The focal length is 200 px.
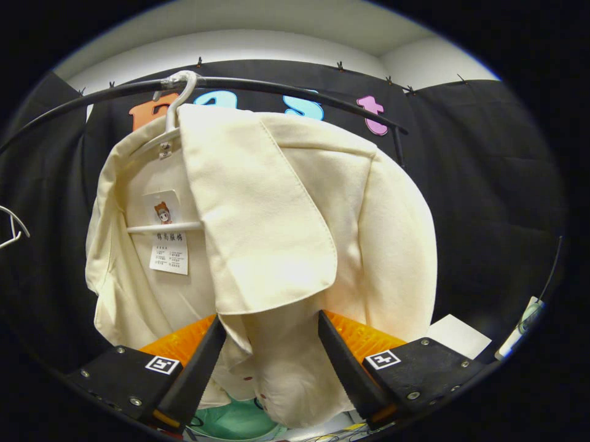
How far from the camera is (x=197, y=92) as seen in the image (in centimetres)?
71.7

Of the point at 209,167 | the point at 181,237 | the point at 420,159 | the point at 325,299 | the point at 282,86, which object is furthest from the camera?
the point at 420,159

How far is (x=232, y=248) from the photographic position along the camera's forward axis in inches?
3.99

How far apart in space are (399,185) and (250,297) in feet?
0.39

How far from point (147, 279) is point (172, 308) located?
5.2 centimetres

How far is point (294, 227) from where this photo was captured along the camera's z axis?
0.12 m

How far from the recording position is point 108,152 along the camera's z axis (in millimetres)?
663

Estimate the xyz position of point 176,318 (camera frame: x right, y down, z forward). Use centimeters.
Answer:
(-14.1, 13.8, 18.0)

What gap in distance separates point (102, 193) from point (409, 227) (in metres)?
0.26

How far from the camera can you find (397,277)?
0.11m

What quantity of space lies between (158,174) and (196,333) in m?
0.16

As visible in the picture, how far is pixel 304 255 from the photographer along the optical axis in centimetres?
11.1

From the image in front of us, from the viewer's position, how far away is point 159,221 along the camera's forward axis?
0.525 ft

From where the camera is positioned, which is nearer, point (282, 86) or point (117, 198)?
point (117, 198)

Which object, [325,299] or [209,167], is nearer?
[209,167]

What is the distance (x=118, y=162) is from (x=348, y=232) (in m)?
0.22

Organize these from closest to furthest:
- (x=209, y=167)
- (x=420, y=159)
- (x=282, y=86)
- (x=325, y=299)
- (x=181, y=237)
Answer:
(x=209, y=167)
(x=325, y=299)
(x=181, y=237)
(x=282, y=86)
(x=420, y=159)

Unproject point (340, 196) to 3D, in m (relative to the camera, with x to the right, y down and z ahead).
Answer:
(0.030, -0.018, 0.123)

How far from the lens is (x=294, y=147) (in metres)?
0.12

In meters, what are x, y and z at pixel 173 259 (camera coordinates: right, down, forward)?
(-0.117, 0.043, 0.161)

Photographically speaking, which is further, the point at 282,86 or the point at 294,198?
the point at 282,86

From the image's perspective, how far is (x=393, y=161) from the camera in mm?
120

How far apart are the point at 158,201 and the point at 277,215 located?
0.419 feet
